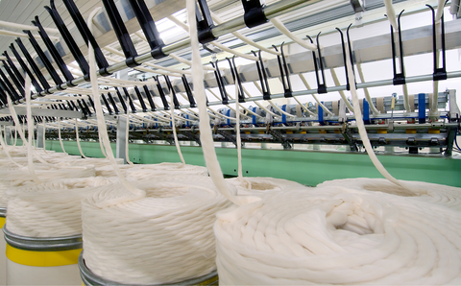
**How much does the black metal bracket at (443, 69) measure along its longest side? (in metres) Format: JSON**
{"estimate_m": 0.307}

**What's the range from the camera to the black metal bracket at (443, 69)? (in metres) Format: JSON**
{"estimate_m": 1.117}

